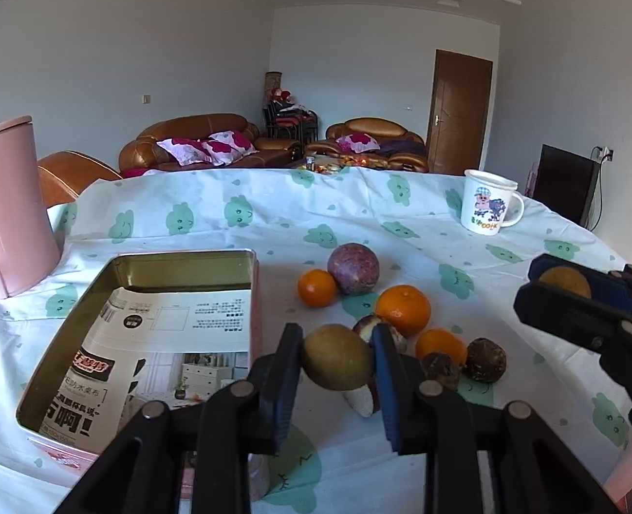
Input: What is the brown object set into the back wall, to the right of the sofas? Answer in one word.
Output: Door
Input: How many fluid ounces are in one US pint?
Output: There are 16 US fluid ounces in one US pint.
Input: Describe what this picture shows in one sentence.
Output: Black robot grippers reach over a table with a patterned cloth, where one holds a round brownish fruit above other fruits beside an open tin, with a living room behind.
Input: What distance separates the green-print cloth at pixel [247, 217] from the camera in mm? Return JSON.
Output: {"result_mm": 436}
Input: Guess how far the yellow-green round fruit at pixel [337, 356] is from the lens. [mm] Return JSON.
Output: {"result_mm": 100}
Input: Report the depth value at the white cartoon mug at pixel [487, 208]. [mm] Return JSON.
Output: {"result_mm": 431}
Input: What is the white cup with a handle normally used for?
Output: Holding drinks
